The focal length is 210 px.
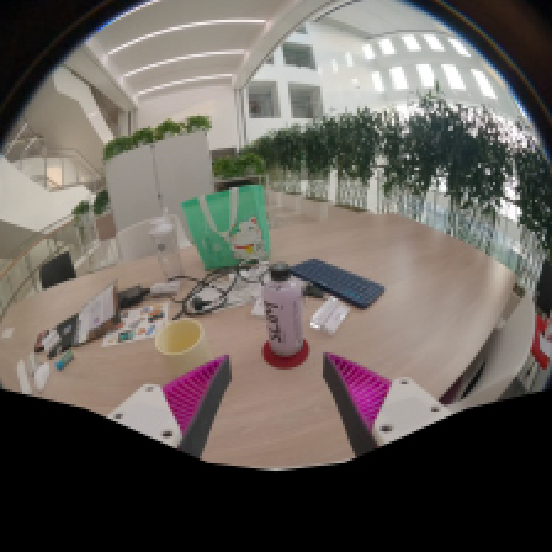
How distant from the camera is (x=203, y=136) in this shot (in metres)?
2.359

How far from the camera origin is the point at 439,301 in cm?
46.3

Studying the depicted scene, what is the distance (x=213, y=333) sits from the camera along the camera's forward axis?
0.451 metres

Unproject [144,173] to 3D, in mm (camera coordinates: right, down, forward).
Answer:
(-1810, -1373, 2262)

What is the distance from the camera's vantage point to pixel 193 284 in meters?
0.654

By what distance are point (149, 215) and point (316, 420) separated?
10.195ft

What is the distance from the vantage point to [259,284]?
610mm

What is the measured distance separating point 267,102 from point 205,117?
4.345 m

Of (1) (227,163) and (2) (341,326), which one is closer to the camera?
(2) (341,326)

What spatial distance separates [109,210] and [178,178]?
3.949 feet

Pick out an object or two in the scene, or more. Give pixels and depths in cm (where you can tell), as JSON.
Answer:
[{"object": "clear bottle", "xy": [284, 306]}, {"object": "red coaster", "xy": [287, 356], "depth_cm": 38.1}, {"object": "small yellow bowl", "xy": [178, 338], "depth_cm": 37.0}, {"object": "wooden table", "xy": [407, 326], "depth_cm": 40.9}, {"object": "dark blue keyboard", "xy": [341, 284], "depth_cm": 56.9}, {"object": "green bag", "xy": [227, 230], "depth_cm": 66.8}]

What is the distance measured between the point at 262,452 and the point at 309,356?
203mm

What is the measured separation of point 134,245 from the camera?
974mm

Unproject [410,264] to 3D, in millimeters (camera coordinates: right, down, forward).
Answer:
(474, -35, 662)

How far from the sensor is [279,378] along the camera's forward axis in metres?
0.342

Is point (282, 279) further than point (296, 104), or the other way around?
point (296, 104)

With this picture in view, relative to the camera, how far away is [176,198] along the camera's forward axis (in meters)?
2.594

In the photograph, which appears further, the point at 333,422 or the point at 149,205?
the point at 149,205
